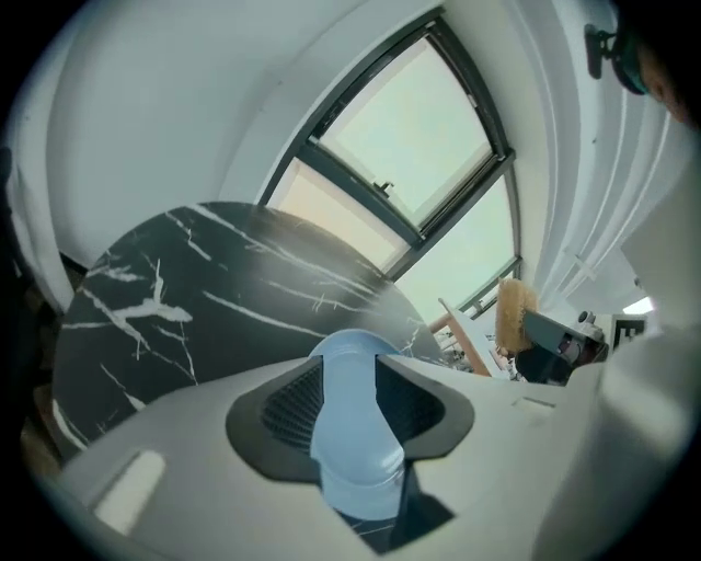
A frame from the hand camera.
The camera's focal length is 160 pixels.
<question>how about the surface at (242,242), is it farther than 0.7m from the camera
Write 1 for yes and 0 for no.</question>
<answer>0</answer>
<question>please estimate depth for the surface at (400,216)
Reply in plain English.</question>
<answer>I'd estimate 0.864m.</answer>
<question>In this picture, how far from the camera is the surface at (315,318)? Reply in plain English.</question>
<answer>Depth: 0.267m.</answer>
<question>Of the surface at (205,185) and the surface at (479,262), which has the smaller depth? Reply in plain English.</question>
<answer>The nearer one is the surface at (205,185).</answer>
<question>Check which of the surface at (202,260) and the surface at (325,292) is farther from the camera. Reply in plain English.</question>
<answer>The farther one is the surface at (325,292).</answer>
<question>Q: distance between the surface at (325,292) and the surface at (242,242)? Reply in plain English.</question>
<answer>approx 0.184m</answer>
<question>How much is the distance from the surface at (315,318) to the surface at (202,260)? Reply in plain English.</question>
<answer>approx 0.195m</answer>
